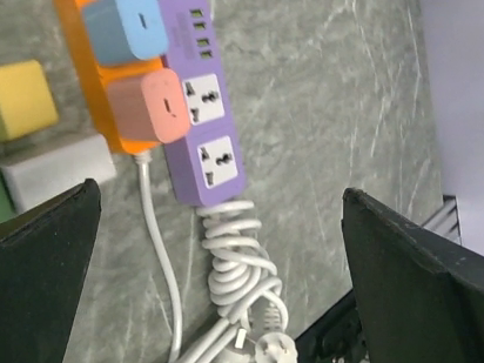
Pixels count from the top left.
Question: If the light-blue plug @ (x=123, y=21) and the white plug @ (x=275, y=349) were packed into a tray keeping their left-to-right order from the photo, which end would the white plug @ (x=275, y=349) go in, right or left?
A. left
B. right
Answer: B

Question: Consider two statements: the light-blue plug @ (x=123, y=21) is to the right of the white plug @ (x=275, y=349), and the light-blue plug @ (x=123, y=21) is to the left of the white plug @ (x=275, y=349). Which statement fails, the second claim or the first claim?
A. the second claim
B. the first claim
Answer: B

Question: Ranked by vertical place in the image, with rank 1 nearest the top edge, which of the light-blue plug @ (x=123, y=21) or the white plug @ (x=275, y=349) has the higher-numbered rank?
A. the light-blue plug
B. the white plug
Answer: B

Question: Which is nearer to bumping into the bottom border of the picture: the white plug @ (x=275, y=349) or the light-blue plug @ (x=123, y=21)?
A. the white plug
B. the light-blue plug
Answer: A

